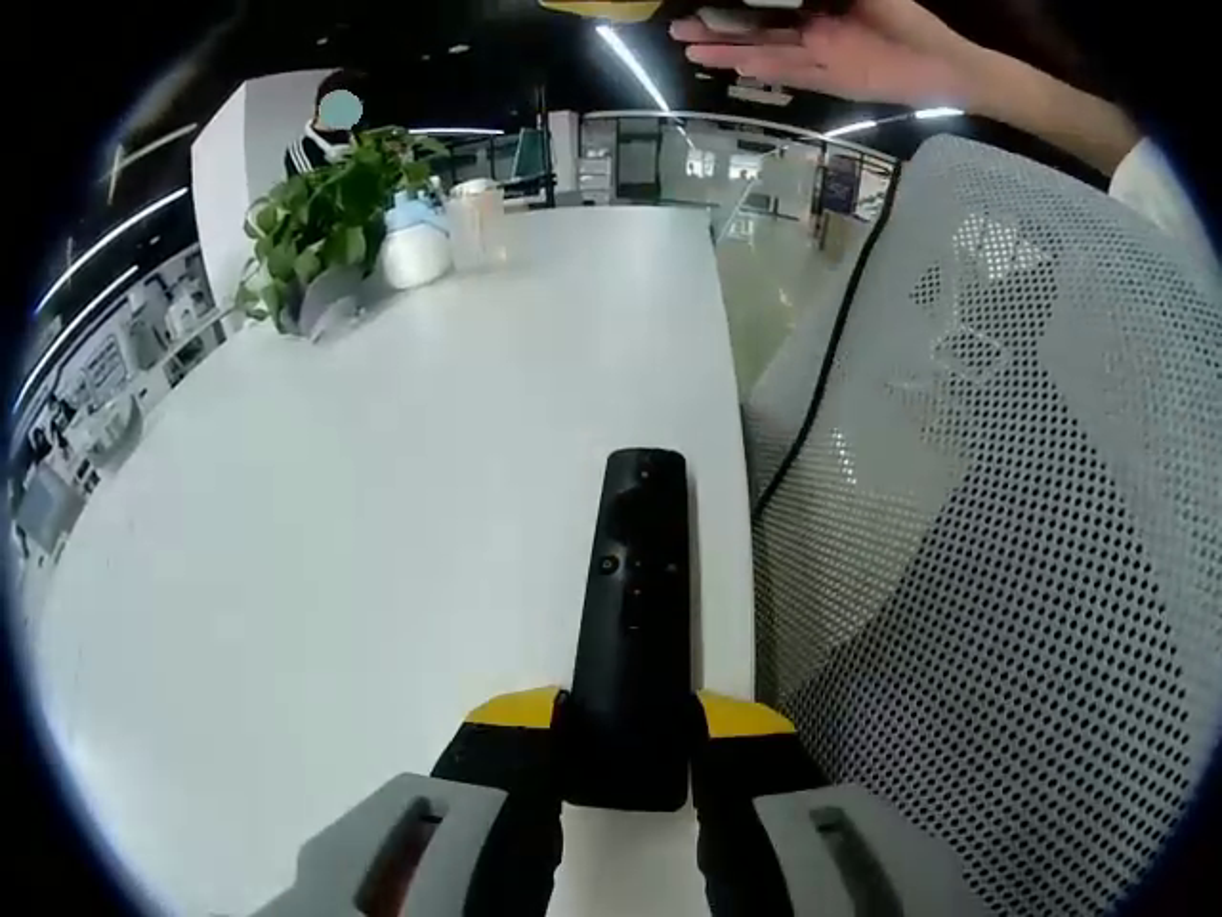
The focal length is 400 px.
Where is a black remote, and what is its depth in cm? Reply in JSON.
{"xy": [625, 711], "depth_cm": 10.5}
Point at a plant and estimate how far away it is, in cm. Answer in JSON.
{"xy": [329, 224], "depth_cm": 35.5}
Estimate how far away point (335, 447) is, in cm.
22.6
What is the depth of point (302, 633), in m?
0.132
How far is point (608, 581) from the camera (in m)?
0.132
